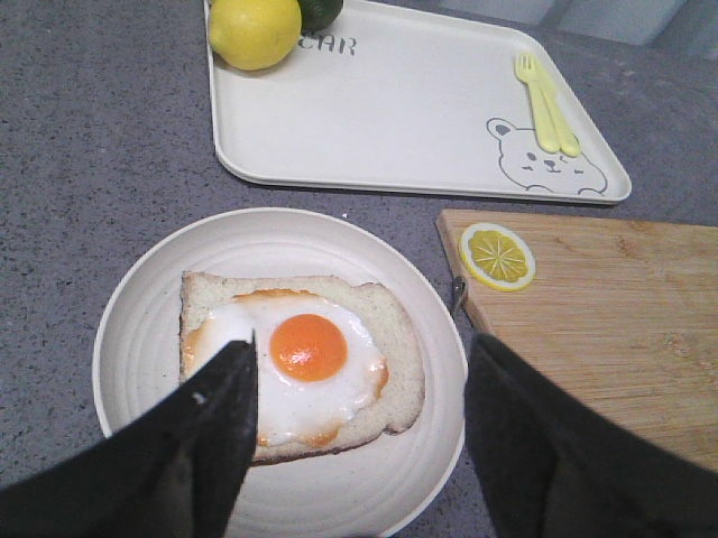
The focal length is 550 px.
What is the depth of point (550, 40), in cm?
67.3
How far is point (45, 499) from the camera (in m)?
0.065
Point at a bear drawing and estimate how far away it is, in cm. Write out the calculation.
Position in the image: (534, 168)
Edges: (498, 143), (597, 193)
Size in the image = sqrt((597 - 498)^2 + (193 - 143)^2) = 111 px
Actual size: about 10.0 cm
Distance from the camera = focal length * actual size / size in the image = 550 * 10.0 / 111 = 49.5 cm
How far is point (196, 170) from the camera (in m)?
0.382
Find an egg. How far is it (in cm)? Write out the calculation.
Position in the image: (320, 363)
Edges: (239, 294), (343, 424)
Size in the image = sqrt((343 - 239)^2 + (424 - 294)^2) = 166 px
Actual size: about 8.9 cm
Distance from the camera = focal length * actual size / size in the image = 550 * 8.9 / 166 = 29.5 cm
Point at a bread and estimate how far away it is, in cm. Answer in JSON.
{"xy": [395, 411], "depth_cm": 29.9}
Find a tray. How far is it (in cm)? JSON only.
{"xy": [399, 100], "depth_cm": 50.0}
